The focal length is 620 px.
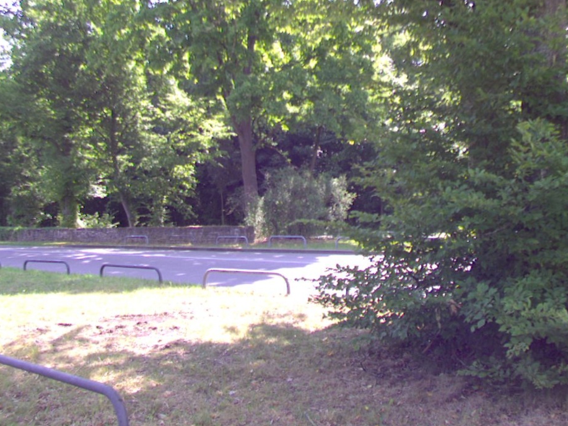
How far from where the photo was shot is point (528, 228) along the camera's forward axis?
4327mm

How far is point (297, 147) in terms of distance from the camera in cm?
4473

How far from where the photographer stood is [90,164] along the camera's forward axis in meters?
32.4

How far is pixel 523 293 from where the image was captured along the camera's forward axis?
12.6ft

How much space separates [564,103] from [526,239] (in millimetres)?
1189

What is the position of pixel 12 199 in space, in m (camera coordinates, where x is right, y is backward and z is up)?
(-17.67, -39.93, 0.87)

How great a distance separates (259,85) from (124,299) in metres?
16.4

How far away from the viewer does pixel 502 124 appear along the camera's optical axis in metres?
4.57

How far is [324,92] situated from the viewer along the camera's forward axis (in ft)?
84.4

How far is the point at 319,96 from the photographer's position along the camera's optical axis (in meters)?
25.7

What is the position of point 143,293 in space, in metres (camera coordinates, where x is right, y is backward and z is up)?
(-2.28, -10.00, -1.28)

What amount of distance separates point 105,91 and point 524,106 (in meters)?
26.9

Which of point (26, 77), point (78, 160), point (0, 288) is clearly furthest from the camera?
point (78, 160)

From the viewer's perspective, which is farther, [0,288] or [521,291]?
[0,288]

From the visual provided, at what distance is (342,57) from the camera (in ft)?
17.3

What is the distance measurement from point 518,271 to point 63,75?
2748 cm

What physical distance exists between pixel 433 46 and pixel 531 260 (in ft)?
5.36

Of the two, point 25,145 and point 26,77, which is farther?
point 25,145

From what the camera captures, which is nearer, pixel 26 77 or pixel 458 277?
pixel 458 277

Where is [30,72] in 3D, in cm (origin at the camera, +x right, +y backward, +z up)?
(-1176, -2836, 630)

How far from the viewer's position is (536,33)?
4.15 m

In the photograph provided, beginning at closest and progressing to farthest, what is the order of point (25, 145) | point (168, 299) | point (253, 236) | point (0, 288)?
point (168, 299)
point (0, 288)
point (253, 236)
point (25, 145)

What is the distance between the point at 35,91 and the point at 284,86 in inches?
566
